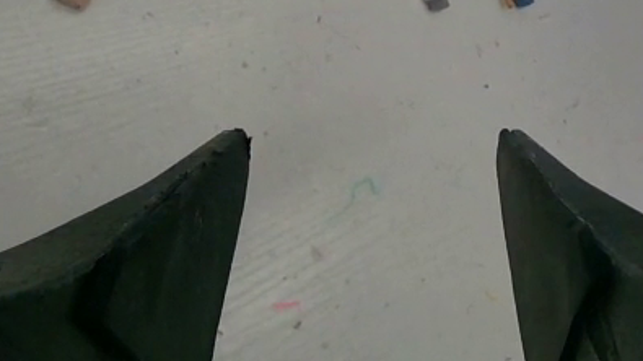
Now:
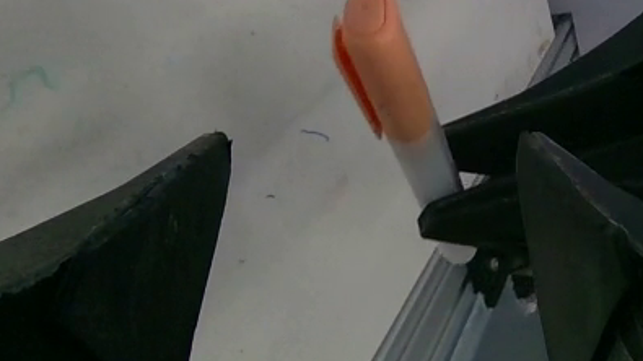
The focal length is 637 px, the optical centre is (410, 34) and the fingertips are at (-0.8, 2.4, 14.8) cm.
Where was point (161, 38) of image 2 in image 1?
[452, 162]
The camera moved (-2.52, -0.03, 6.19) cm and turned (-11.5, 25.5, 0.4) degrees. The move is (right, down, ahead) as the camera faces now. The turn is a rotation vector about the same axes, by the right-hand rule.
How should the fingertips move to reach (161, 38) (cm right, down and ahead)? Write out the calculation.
Match in image 1: (452, 162)
Lens distortion: small
Corrected for the turn = (452, 162) rotated by (11.5, -25.5, -0.4) degrees = (158, 36)
Disparity in x = 158 − 161 = -3 px, too small to triangulate
Estimated depth ≈ 25.1 cm
Right of the camera = (x − centre x) × depth ÷ focal length = (161 − 410) × 25.1 ÷ 637 = -9.8 cm
Down from the camera = (y − centre y) × depth ÷ focal length = (38 − 34) × 25.1 ÷ 637 = 0.2 cm
Offset = (right, down, depth) − fingertips = (-9.8, 0.2, 25.1) − (-0.8, 2.4, 14.8) = (-9.0, -2.2, 10.3) cm
Between the fingers? no
